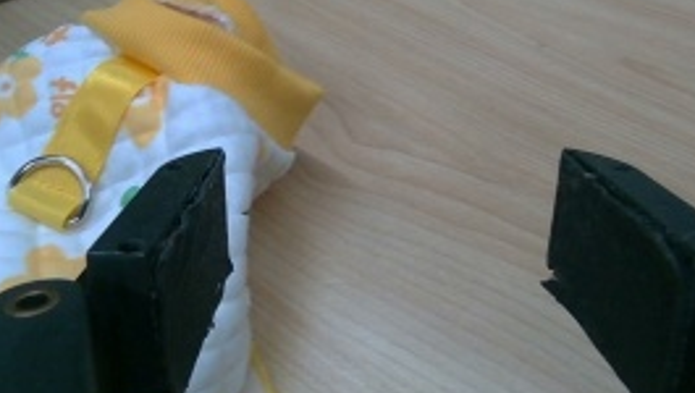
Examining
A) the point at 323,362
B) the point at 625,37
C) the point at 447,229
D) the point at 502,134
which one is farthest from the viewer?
the point at 625,37

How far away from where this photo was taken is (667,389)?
0.073m

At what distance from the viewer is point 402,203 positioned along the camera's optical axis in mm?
221

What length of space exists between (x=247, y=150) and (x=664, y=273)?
0.116 m

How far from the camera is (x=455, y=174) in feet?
0.742

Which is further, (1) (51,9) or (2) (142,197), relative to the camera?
(1) (51,9)

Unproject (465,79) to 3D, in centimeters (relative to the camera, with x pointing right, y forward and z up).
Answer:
(5.3, 25.5, 5.3)

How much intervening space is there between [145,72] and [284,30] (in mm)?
127

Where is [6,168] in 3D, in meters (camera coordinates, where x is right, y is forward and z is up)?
(-0.102, 0.169, 0.008)

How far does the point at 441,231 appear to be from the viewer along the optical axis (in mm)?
212

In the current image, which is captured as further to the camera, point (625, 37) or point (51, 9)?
point (51, 9)

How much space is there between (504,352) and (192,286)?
0.131 meters

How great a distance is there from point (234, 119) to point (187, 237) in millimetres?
89

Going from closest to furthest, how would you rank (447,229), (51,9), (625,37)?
1. (447,229)
2. (625,37)
3. (51,9)

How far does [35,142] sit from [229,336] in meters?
0.084

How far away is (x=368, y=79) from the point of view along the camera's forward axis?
0.854 feet

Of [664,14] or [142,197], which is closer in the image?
[142,197]

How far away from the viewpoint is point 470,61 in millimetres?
262

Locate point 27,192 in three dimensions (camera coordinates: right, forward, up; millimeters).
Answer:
(-91, 161, 1)

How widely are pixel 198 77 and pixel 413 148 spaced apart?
0.329 ft

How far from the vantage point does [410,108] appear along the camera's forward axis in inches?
9.77

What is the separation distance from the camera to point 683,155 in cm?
22.1

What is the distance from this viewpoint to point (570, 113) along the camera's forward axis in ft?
0.781
